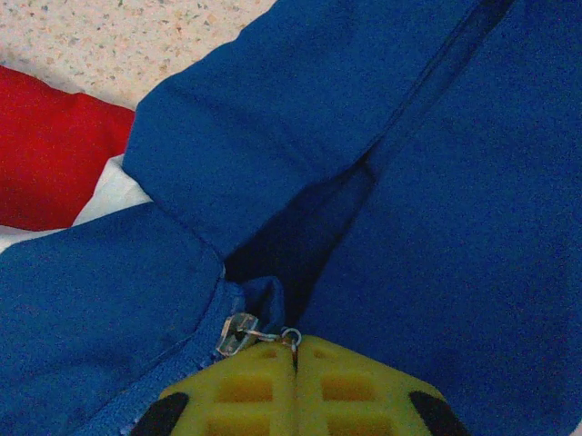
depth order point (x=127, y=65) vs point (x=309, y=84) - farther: Point (x=127, y=65)
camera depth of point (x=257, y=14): 175 mm
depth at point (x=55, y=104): 151 mm
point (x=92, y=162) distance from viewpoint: 148 mm
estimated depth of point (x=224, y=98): 141 mm
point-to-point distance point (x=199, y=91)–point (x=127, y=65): 57 mm
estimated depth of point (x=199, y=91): 140 mm
